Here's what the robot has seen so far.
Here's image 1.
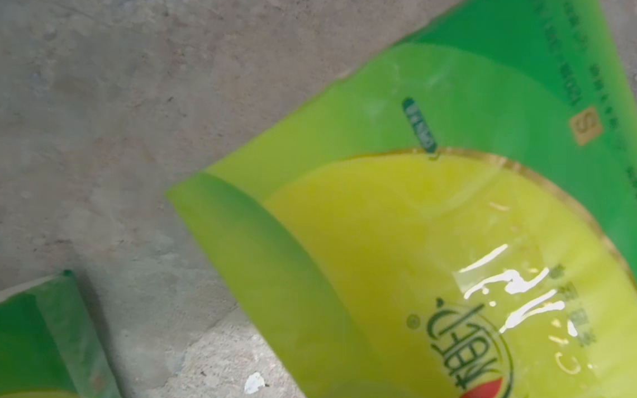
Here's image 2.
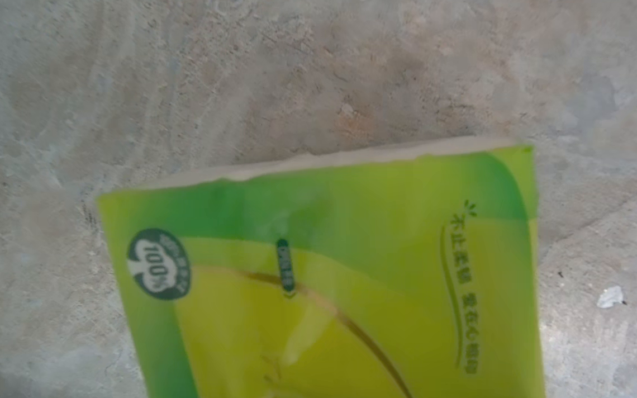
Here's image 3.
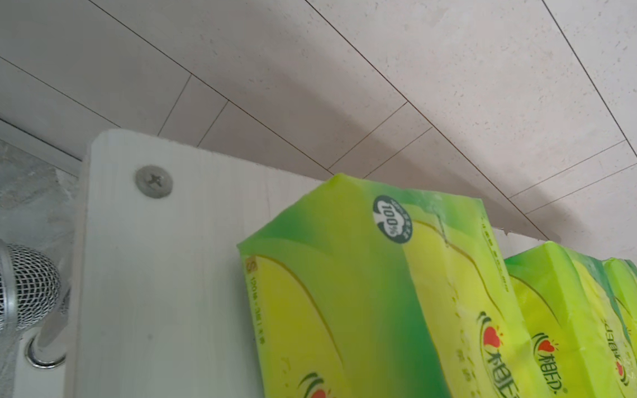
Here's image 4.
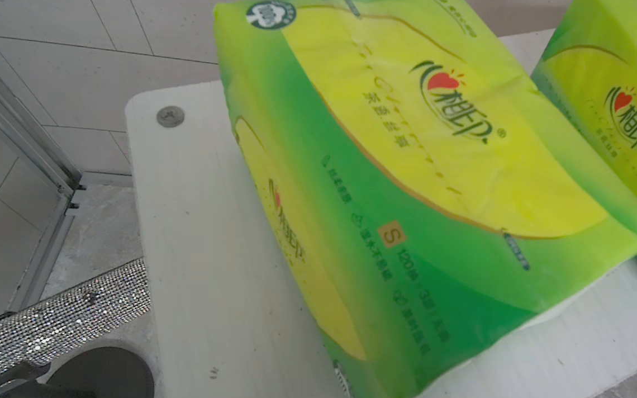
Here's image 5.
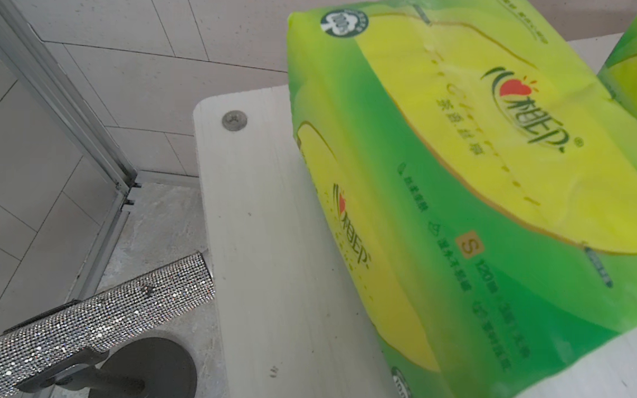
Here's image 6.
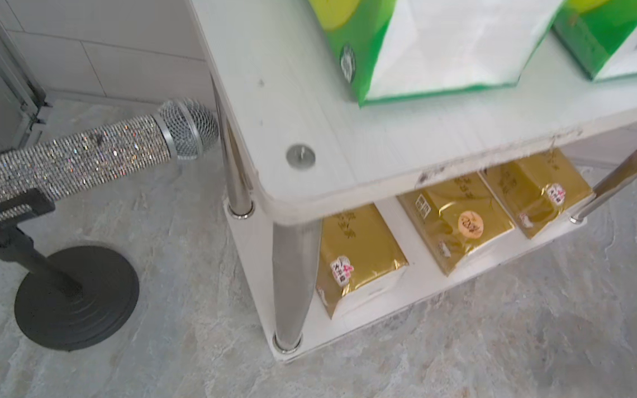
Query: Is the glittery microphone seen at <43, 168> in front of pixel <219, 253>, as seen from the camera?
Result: yep
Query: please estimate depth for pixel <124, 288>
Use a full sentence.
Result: In this image, the depth of pixel <124, 288> is roughly 465 millimeters.
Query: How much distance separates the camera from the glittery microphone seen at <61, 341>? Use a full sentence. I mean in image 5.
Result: The z-distance from the camera to the glittery microphone seen at <61, 341> is 292 millimeters.
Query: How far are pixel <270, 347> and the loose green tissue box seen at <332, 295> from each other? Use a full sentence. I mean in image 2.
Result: Between pixel <270, 347> and the loose green tissue box seen at <332, 295>, the distance is 18 millimeters.
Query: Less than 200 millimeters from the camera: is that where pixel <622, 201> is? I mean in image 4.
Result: yep
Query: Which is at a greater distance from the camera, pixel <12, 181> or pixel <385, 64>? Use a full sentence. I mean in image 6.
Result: Of pixel <12, 181> and pixel <385, 64>, the camera is farther from pixel <12, 181>.
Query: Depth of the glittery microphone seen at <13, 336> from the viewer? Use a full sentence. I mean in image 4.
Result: Along the camera's viewing axis, the glittery microphone seen at <13, 336> is 285 millimeters out.
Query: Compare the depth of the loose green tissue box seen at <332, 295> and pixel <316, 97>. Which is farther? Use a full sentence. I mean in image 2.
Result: Out of the loose green tissue box seen at <332, 295> and pixel <316, 97>, the one further from the camera is pixel <316, 97>.
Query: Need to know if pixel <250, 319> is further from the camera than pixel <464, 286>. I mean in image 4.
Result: yep
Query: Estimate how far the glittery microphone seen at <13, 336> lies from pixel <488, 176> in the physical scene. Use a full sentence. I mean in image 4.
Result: The real-world distance between pixel <488, 176> and the glittery microphone seen at <13, 336> is approximately 319 millimeters.
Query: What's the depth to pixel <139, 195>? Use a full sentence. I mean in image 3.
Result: Pixel <139, 195> sits 145 millimeters from the camera.
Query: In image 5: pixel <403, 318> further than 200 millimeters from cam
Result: nope
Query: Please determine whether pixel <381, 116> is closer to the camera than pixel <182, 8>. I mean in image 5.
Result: yep
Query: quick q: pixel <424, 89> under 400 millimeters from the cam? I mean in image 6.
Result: yep
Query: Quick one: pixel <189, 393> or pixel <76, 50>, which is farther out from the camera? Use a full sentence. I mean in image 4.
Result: Seen from the camera, of pixel <76, 50> and pixel <189, 393> the further one is pixel <76, 50>.
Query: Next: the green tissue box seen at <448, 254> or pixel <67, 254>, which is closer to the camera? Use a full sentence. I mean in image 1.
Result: Looking at the green tissue box seen at <448, 254> and pixel <67, 254>, the camera sits closer to the green tissue box seen at <448, 254>.
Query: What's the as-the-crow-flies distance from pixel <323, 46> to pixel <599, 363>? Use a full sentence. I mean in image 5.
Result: Going straight from pixel <323, 46> to pixel <599, 363> covers 150 millimeters.
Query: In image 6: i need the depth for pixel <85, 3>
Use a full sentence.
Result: The estimated depth of pixel <85, 3> from the camera is 514 millimeters.
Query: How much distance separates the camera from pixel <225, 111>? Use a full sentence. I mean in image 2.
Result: The distance between the lens and pixel <225, 111> is 149 millimeters.
